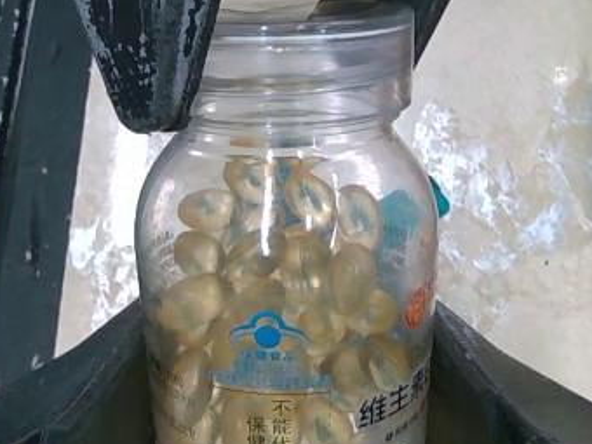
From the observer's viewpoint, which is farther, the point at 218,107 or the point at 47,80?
the point at 47,80

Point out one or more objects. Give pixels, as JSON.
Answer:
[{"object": "clear pill bottle", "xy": [286, 375]}]

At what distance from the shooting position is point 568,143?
1.194 feet

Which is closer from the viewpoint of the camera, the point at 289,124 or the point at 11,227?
the point at 289,124

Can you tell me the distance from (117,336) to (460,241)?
25.7 cm

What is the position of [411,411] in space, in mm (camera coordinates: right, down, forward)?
(19, 31, 111)

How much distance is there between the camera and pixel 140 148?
351 millimetres

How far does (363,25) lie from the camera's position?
9.3 centimetres

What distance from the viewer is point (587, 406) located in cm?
8.9

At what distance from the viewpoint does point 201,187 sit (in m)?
0.098

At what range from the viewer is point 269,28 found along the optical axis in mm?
89

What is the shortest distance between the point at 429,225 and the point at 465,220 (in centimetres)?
24.9

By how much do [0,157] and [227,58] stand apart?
29.1 centimetres

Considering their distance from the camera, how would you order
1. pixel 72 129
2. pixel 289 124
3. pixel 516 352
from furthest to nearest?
pixel 72 129 → pixel 516 352 → pixel 289 124

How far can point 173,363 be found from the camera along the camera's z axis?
0.105m

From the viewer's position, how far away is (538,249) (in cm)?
34.7

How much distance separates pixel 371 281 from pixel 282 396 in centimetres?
2.1

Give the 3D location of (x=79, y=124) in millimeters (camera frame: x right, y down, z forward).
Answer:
(-112, -50, 355)
